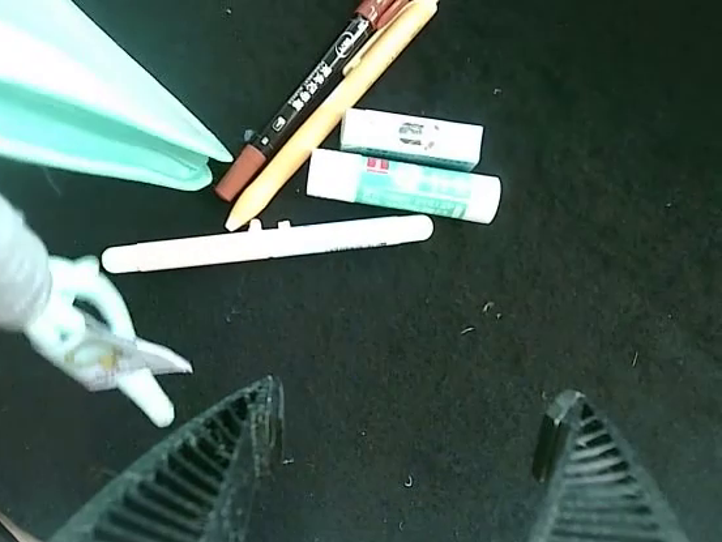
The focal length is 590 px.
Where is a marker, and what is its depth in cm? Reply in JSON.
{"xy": [304, 92], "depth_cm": 27.6}
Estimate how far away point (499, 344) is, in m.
0.275
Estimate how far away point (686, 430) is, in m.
0.276
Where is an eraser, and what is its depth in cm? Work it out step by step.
Pixel: (411, 137)
Edge pixels: (341, 127), (481, 149)
Span in the image = √((481 - 341)² + (149 - 127)²) = 142 px
Real span ≈ 6.5 cm
Distance = focal length · real span / span in the image = 590 · 6.5 / 142 = 27.0 cm
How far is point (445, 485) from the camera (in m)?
0.269
